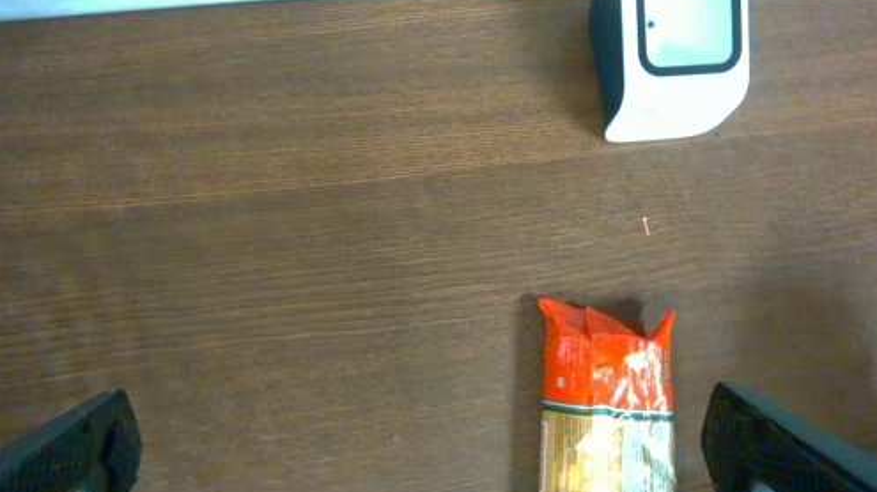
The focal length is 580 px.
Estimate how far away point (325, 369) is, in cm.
37.9
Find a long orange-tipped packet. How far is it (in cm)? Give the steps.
Location: (606, 489)
Edges: (543, 415), (672, 415)
Apparent span = 672 - 543 = 129 px
Real span ≈ 8.0 cm
Depth = focal length * real span / apparent span = 580 * 8.0 / 129 = 36.0 cm
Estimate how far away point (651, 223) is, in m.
0.424
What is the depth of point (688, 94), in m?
0.383
